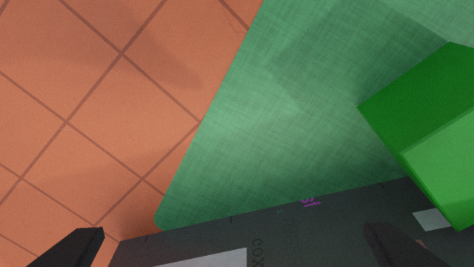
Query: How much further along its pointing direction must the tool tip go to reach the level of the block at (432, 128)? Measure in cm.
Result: around 1.9 cm
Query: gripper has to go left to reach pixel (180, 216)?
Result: yes
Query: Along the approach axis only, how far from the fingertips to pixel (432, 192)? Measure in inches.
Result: around 0.6 in
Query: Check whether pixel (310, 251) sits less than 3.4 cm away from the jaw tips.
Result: no
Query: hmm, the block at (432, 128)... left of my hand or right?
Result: right
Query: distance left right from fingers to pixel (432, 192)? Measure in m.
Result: right: 0.074 m
